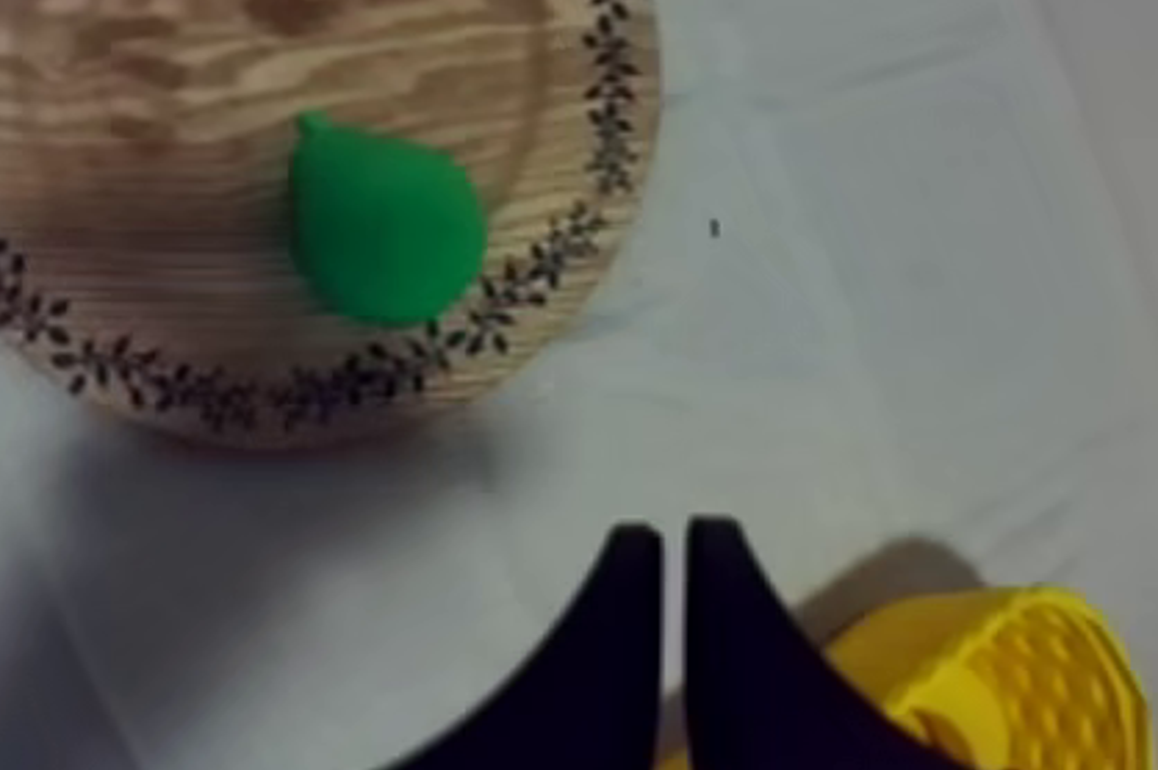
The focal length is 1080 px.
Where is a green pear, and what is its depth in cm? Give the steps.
Pixel: (386, 200)
Edges: (365, 319), (401, 139)
Size in pixels = √((401 - 365)² + (319 - 139)²) = 184 px
Physical size ≈ 6.1 cm
Depth = focal length · physical size / size in pixels = 1080 · 6.1 / 184 = 35.8 cm
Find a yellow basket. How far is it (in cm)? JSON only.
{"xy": [1001, 710], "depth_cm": 45.4}
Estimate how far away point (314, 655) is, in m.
0.358
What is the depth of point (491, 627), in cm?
39.1
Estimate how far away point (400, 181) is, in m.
0.337
